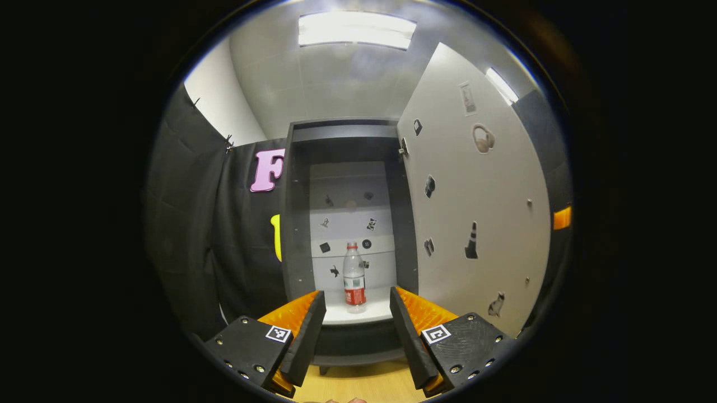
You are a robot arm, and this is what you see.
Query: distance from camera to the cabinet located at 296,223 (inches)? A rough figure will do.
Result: Approximately 23 in
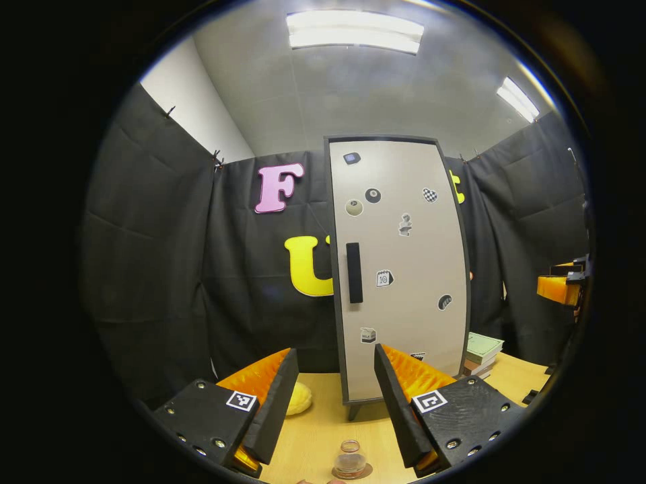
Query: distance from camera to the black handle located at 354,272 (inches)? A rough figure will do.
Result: Approximately 22 in
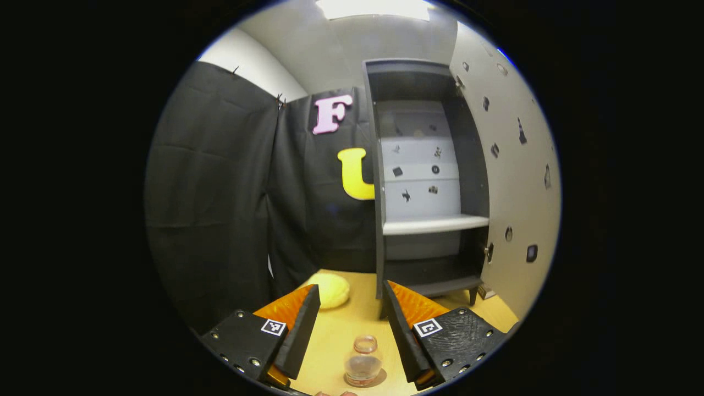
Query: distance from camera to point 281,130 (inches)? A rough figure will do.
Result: Approximately 49 in
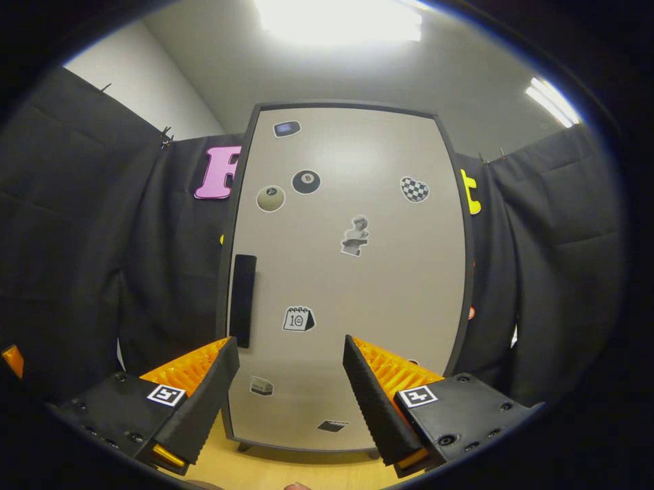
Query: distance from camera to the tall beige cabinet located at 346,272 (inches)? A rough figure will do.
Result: Approximately 12 in
